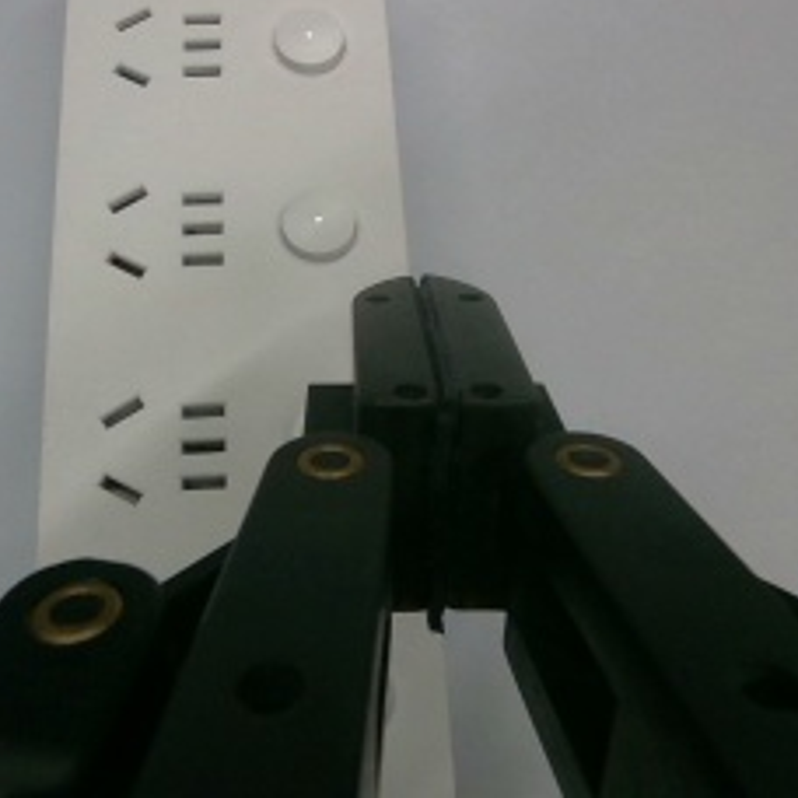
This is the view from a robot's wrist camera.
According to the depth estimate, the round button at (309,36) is 16.0 cm from the camera.
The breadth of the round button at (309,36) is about 1.5 cm.
